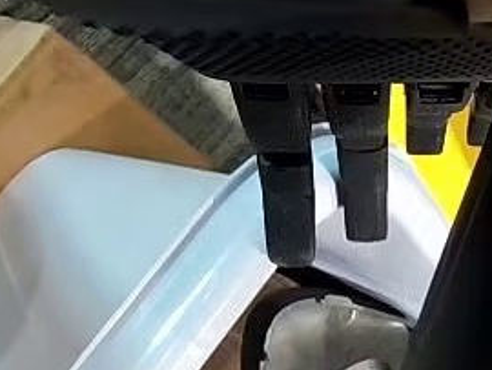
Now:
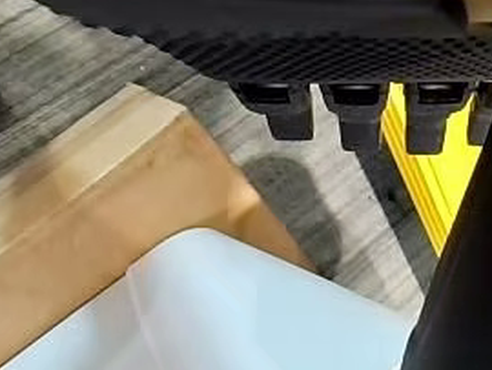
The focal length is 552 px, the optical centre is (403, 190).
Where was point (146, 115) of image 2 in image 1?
[13, 43]
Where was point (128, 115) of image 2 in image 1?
out of view
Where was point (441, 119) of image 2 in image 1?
on the gripper
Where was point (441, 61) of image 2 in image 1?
on the gripper
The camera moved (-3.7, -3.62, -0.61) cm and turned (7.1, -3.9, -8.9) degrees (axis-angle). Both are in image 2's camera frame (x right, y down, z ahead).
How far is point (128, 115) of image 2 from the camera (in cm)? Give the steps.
In image 1: out of view, so can't triangulate
Depth by eye: about 46.3 cm
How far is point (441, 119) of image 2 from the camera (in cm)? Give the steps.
In image 1: it moves with the camera, so can't triangulate
Depth by eye: about 16.9 cm
